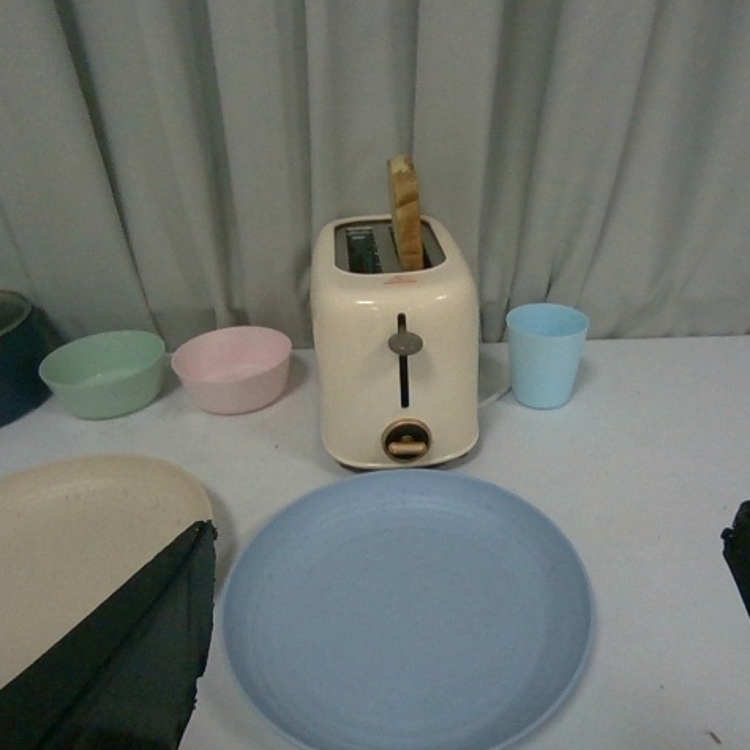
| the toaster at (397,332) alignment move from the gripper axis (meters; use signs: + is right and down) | [-0.008, 0.127] |
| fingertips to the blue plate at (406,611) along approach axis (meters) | 0.195 |
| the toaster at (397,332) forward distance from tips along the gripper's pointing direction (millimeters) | 339 |
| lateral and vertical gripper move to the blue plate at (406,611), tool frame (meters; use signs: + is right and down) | [-0.002, 0.253] |
